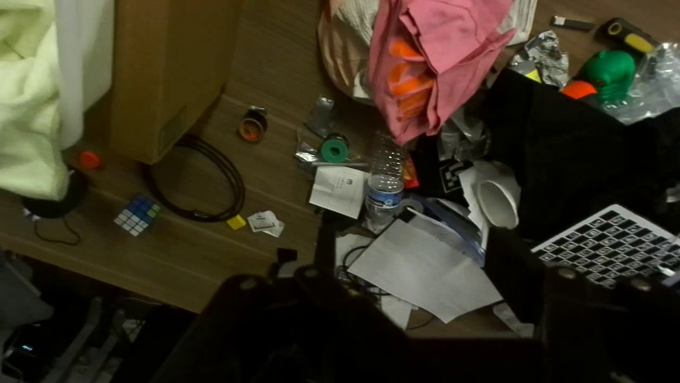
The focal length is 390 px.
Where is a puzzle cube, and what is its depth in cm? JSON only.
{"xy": [137, 216], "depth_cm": 81.8}
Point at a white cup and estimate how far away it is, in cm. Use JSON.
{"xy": [498, 205], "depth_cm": 64.9}
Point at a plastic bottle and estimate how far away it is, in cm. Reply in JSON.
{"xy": [385, 194], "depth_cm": 70.0}
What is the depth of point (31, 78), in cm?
29.9
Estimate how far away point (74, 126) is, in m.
0.332
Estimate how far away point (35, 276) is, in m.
1.738
